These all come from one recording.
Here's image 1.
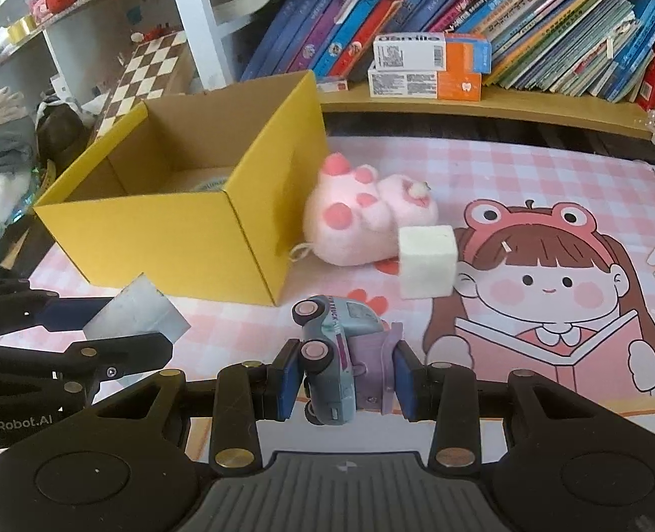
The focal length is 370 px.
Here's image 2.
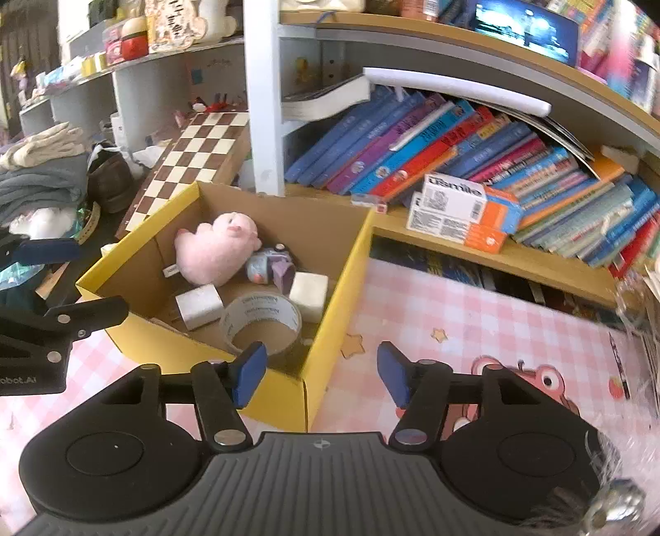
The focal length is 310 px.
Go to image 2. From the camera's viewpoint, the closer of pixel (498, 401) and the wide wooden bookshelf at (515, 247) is pixel (498, 401).
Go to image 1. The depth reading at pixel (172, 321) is 7.0 inches.
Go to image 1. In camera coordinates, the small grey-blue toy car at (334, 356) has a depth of 5.2 inches.
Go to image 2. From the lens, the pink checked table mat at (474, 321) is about 14.2 inches away.
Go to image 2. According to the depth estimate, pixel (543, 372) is 11.7 inches from the camera.
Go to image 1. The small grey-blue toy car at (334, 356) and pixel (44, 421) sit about 4.3 inches from each other.
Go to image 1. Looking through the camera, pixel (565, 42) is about 14.1 inches away.
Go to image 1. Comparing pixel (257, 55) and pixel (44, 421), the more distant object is pixel (257, 55).
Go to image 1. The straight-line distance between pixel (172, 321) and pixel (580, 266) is 12.5 inches.
